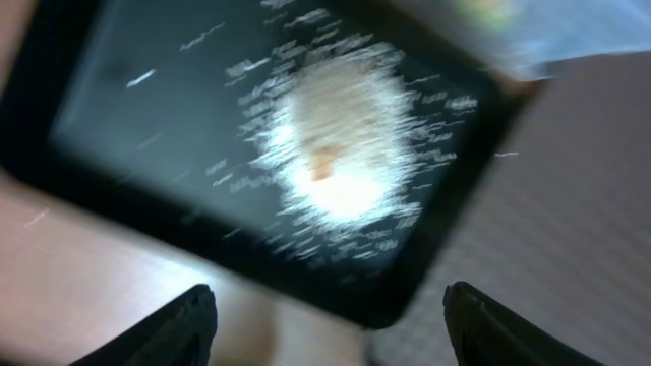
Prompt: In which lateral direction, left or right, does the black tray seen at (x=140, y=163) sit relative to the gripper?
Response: I'm going with left.

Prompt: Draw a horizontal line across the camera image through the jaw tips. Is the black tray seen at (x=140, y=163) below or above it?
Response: In the camera image, the black tray seen at (x=140, y=163) is above the jaw tips.

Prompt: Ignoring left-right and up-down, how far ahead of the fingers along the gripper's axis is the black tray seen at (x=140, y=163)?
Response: I'd say 13.3 cm.

